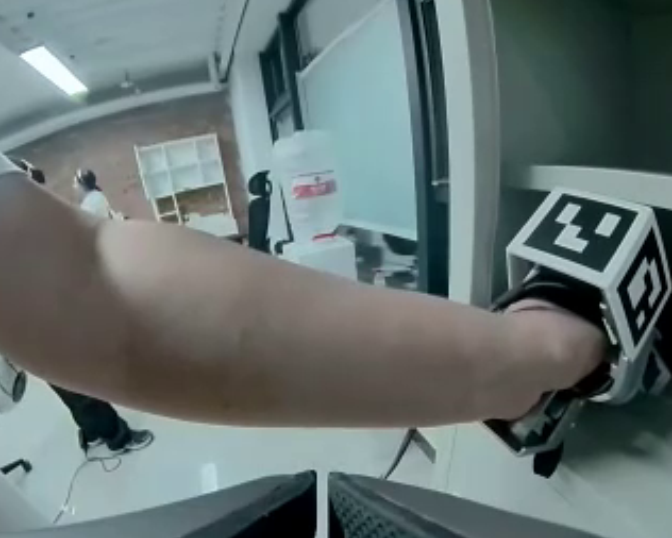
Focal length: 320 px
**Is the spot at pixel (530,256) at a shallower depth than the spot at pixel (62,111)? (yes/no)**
Yes.

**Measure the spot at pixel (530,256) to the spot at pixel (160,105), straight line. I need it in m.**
About 5.15m.

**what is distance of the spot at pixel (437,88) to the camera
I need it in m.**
About 1.26m.

